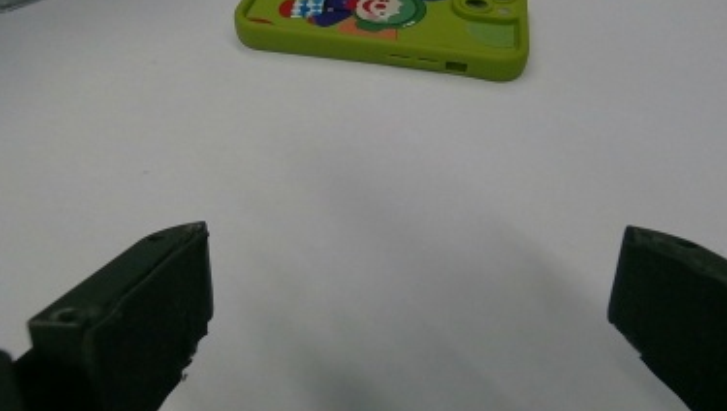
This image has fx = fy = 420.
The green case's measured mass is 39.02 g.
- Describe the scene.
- A green phone case with a colorful cartoon design lies at the top of a plain pale surface. Two dark gripper fingers reach in from the lower left and right, with nothing between them.
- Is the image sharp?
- No, slightly soft and grainy
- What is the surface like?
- A plain, pale, smooth surface
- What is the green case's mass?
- The green case's mass is 39.02 g.
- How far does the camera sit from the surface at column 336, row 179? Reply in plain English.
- The depth is 17.3 cm.
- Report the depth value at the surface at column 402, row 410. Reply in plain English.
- That's 12.4 cm.
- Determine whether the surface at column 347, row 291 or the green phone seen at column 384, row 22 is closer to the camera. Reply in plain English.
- The surface at column 347, row 291 is nearer the lens.
